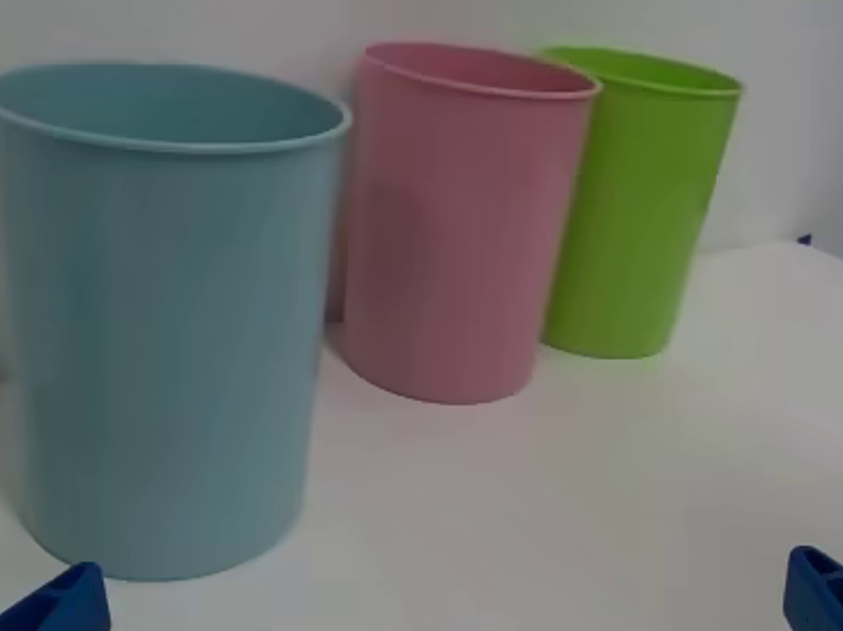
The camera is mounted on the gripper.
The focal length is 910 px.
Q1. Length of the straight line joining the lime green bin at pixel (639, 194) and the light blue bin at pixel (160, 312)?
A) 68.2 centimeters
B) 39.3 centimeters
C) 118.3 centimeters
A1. B

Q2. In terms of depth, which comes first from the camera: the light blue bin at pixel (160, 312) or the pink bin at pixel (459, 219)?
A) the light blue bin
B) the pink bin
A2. A

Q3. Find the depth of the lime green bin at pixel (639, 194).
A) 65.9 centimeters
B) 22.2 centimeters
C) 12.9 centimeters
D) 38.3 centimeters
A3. A

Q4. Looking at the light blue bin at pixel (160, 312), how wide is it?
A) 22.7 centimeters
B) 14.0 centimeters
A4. B

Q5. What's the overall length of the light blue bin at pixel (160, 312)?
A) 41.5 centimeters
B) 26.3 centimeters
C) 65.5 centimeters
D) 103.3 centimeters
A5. B

